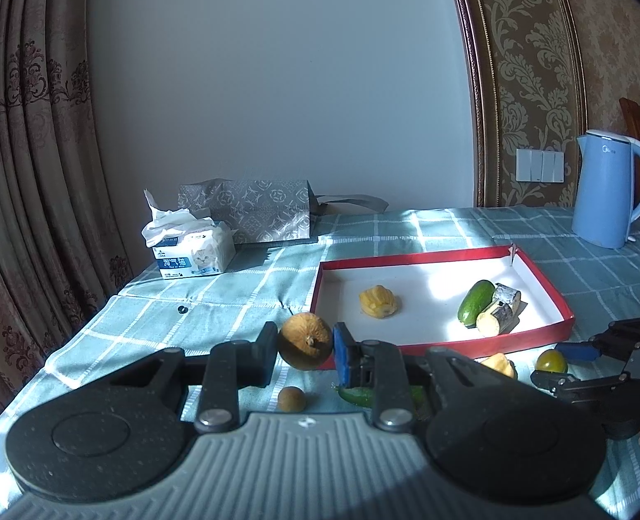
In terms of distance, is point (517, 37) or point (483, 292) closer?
point (483, 292)

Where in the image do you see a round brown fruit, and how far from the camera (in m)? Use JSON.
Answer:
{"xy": [304, 341], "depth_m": 0.127}

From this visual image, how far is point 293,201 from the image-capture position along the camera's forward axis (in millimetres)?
591

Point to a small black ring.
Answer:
(182, 308)

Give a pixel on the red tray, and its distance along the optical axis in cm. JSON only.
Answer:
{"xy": [426, 315], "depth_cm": 36.0}

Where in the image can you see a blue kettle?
(604, 189)

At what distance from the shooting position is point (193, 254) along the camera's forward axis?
0.503 meters

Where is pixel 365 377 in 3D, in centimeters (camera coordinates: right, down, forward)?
(1.5, 3.9, 9.5)

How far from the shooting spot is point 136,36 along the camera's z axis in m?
0.694

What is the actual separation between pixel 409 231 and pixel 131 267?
3.561 ft

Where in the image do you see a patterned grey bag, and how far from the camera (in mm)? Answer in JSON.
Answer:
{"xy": [254, 214], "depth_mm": 601}

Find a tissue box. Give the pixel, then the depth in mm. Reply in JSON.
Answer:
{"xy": [193, 250], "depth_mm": 500}

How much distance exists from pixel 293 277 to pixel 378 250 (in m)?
0.161

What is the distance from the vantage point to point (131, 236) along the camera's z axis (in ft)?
3.444

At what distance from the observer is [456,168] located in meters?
0.780

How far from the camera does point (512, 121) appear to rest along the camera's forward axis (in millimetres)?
628

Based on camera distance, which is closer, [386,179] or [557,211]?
[557,211]

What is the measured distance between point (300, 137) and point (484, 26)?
0.611 m

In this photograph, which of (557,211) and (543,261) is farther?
(557,211)

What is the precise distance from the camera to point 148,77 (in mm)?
767

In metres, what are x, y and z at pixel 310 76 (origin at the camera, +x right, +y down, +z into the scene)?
(-0.020, -0.497, 0.733)

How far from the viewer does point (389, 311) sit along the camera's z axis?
0.364 metres

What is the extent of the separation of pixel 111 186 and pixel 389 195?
1.007 meters
